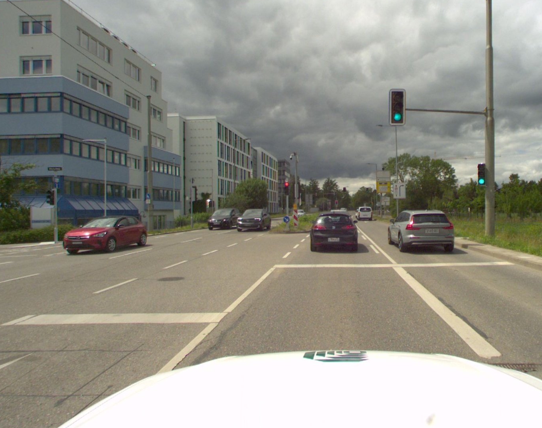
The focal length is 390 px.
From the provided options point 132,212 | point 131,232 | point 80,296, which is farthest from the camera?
point 132,212

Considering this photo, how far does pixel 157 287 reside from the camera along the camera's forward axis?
831cm

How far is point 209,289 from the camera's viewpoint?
771 cm

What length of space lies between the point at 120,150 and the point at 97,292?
132 ft

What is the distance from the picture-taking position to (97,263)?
13167 mm

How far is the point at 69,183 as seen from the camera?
38.2 metres

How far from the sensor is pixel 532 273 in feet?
25.7

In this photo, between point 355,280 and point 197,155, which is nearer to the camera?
point 355,280

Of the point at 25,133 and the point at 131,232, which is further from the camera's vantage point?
the point at 25,133

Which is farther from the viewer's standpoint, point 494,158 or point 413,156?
point 413,156

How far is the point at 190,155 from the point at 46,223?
48.2 meters

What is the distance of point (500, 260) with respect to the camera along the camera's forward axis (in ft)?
33.1

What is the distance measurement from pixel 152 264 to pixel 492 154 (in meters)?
13.1

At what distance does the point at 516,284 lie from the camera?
692 cm

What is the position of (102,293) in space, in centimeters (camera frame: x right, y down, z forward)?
(-310, 147, 794)

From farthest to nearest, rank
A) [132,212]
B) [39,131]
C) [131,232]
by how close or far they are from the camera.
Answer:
1. [132,212]
2. [39,131]
3. [131,232]

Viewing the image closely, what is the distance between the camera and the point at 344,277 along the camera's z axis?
841 cm

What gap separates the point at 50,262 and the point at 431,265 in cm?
1239

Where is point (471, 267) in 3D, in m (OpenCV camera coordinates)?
(5.12, 1.35, 9.13)

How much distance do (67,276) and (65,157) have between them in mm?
30621

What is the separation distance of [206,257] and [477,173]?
10.9m

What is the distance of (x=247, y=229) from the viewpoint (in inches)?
1181

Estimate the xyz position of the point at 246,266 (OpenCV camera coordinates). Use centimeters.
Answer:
(-57, 140, 1072)
